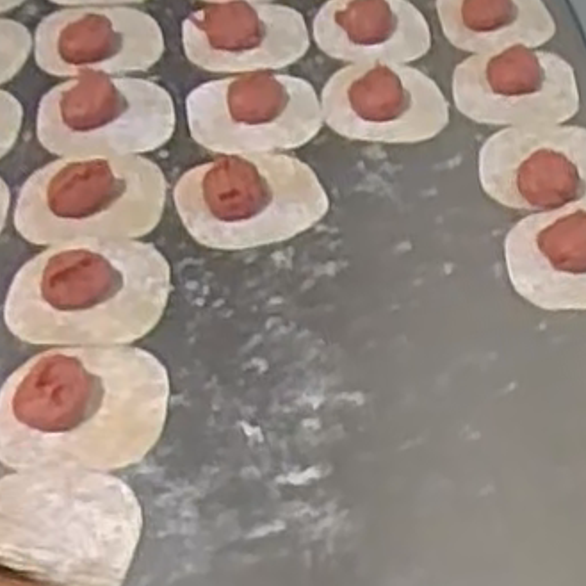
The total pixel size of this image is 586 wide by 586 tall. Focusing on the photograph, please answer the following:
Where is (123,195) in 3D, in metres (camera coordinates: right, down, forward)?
(-0.099, -0.058, 0.740)

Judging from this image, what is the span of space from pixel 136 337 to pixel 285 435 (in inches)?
4.04

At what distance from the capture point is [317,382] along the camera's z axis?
63.6 centimetres

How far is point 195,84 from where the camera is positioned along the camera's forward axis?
0.810 m

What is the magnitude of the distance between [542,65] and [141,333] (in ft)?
1.089

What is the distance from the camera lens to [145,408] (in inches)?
24.63

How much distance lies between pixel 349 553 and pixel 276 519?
39mm

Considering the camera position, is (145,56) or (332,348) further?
(145,56)

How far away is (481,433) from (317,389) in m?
0.087

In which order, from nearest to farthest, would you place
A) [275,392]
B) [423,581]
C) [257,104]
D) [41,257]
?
[423,581] → [275,392] → [41,257] → [257,104]

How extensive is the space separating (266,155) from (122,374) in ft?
0.622

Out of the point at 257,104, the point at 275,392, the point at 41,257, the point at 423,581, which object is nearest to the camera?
the point at 423,581

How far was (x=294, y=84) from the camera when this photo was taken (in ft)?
2.661

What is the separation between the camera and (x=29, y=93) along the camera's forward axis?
0.815 meters

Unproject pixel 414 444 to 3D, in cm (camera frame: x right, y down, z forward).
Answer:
(6.0, 7.5, 60.7)

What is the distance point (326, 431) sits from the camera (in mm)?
612

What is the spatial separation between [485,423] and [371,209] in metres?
0.172

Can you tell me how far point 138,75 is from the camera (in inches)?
32.51

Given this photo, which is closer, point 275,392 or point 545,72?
point 275,392

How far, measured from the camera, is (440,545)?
0.565 meters

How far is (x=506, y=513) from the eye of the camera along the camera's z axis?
57.8cm

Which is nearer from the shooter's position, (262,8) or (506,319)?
(506,319)

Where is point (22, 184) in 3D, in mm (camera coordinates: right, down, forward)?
(-160, -65, 750)
